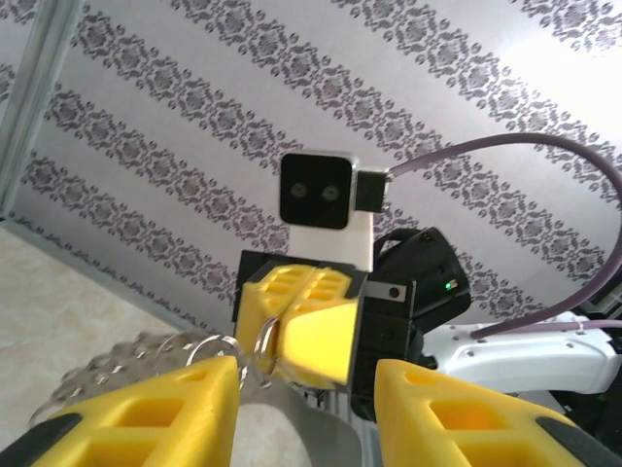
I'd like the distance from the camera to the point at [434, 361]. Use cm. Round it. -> around 32 centimeters
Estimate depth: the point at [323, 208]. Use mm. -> around 216 millimeters
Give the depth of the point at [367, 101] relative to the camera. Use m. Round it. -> around 0.61 meters
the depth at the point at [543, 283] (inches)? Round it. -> around 27 inches
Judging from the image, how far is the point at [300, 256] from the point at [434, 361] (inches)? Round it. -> around 7 inches
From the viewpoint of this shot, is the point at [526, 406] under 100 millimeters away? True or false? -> true
